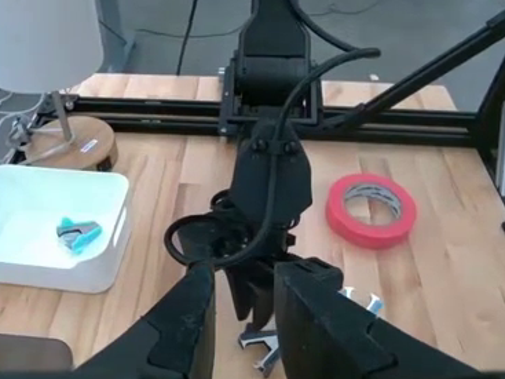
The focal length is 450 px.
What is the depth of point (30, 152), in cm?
68.5
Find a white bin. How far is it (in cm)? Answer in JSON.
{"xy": [2, 236], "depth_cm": 59.6}
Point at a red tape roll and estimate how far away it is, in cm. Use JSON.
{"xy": [369, 185], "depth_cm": 64.1}
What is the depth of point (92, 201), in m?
0.598
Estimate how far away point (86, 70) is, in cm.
57.2
